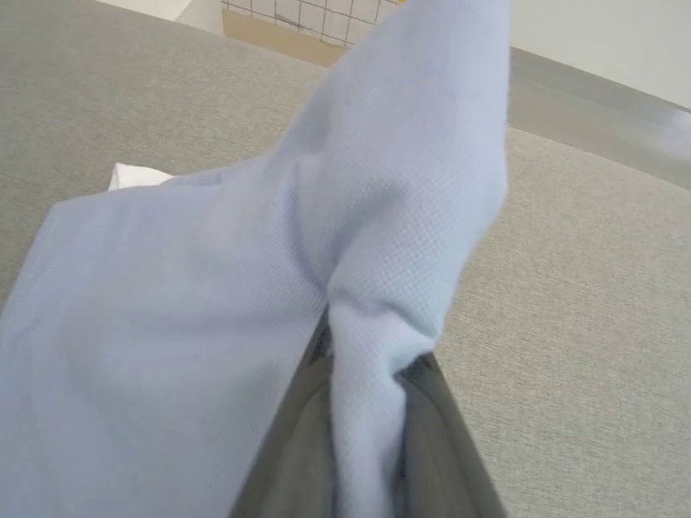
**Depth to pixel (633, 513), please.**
approx. 21.9 cm

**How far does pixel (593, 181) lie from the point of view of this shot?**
approx. 35.2 cm

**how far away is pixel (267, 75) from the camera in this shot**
approx. 33.7 cm

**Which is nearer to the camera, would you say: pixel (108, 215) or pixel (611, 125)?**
pixel (108, 215)

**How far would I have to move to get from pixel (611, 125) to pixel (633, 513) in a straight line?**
approx. 103.4 cm

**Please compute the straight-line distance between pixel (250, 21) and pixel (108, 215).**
approx. 78.0 cm

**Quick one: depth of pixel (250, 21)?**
approx. 84.2 cm

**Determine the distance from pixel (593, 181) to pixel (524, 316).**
approx. 17.1 cm

